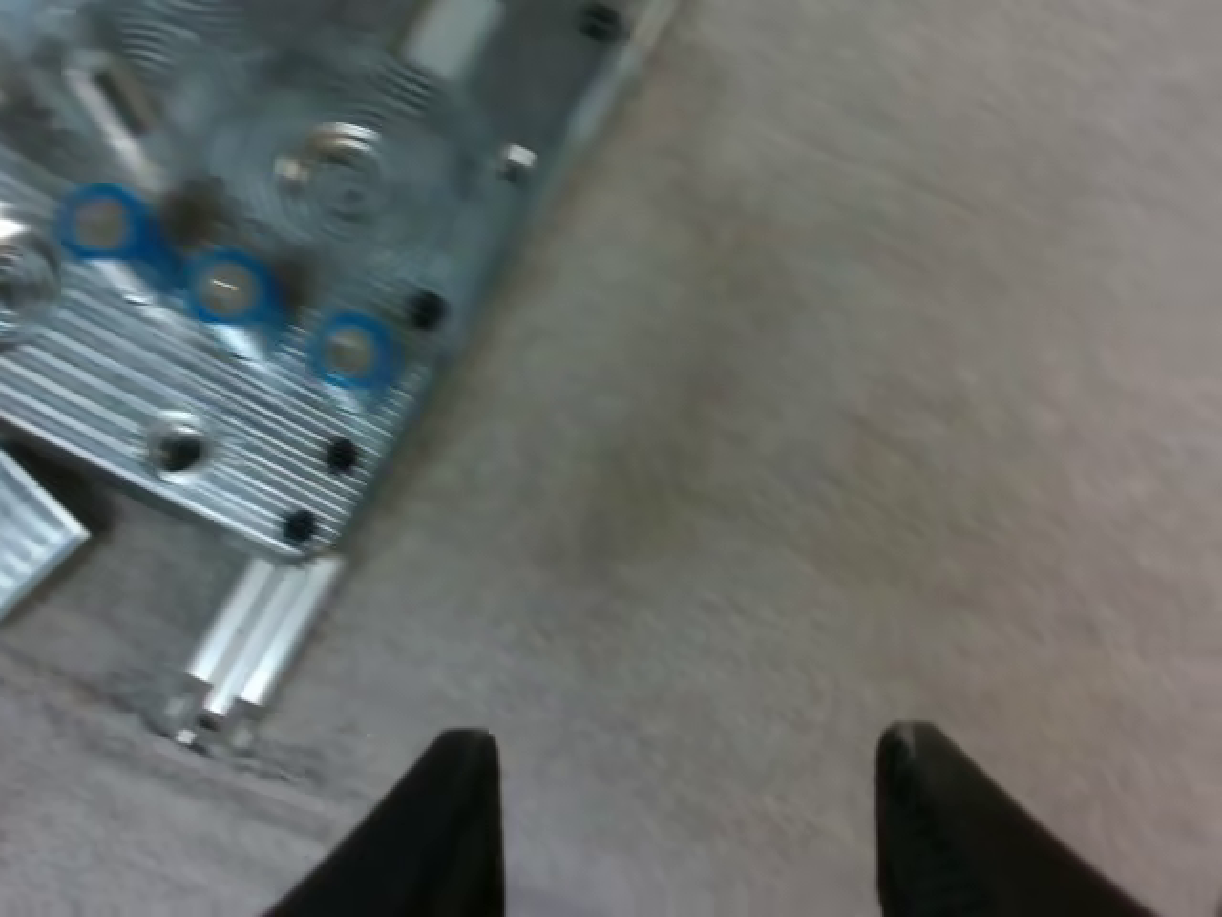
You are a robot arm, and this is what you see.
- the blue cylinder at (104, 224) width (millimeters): 15
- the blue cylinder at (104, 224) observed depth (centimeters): 26.1
